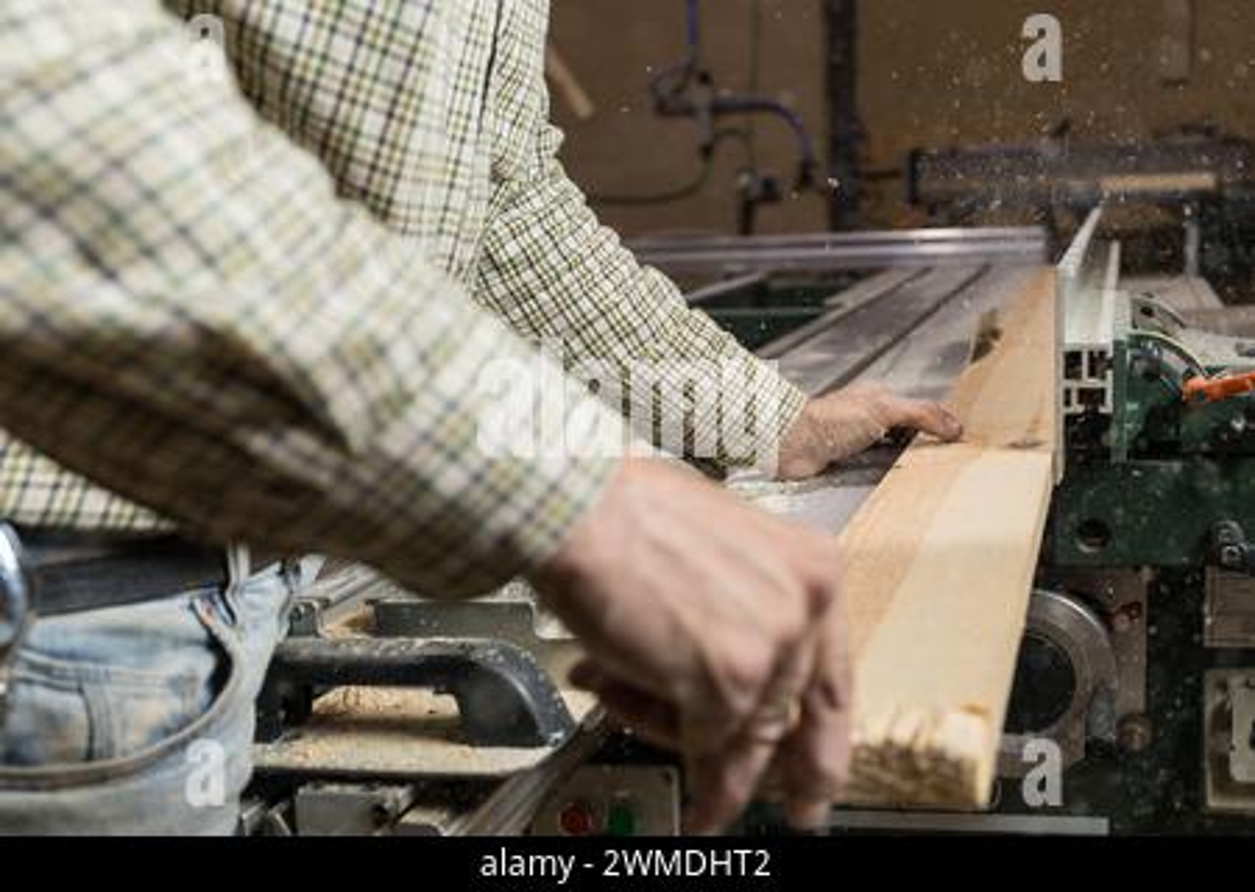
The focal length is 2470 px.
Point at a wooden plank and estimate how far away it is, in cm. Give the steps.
Location: (952, 572)
Edge pixels: (896, 801), (1047, 271)
Span in pixels = √((1047 - 896)² + (801 - 271)²) = 551 px
Actual span ≈ 50.0 cm
Distance from the camera = focal length · actual span / span in pixels = 2470 · 50.0 / 551 = 224.1 cm
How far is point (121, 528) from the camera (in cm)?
208.4
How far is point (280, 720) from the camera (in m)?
2.385
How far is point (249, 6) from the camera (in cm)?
201.1
